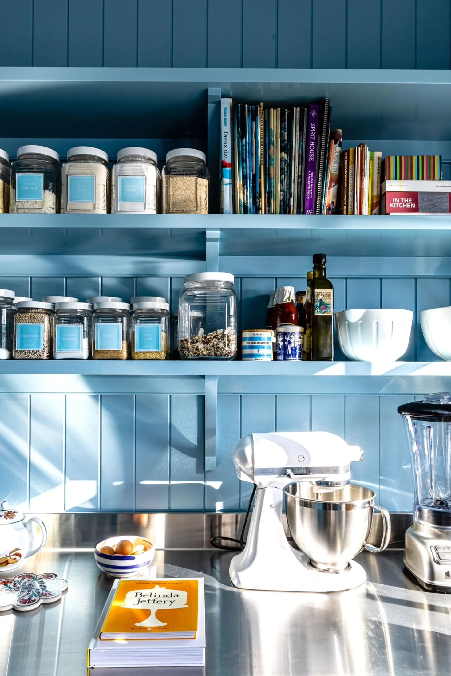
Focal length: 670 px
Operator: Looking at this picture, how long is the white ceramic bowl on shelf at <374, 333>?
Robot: 18 cm or so.
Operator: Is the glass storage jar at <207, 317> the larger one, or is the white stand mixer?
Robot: It'd be the white stand mixer.
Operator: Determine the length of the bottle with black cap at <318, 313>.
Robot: It's about 28 cm long.
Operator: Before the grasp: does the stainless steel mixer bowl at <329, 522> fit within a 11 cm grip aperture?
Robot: no
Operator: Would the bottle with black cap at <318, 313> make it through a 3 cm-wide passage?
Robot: no
